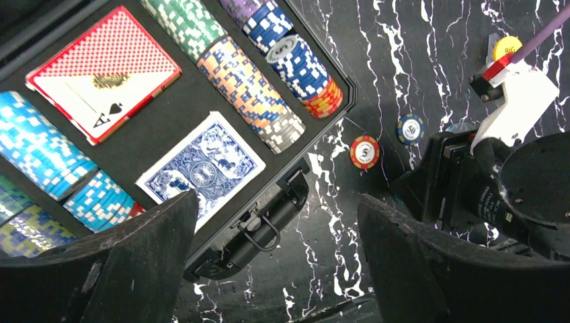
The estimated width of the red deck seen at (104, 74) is nine centimetres.
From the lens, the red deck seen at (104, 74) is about twenty-two centimetres away.
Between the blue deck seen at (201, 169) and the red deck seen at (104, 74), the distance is ten centimetres.
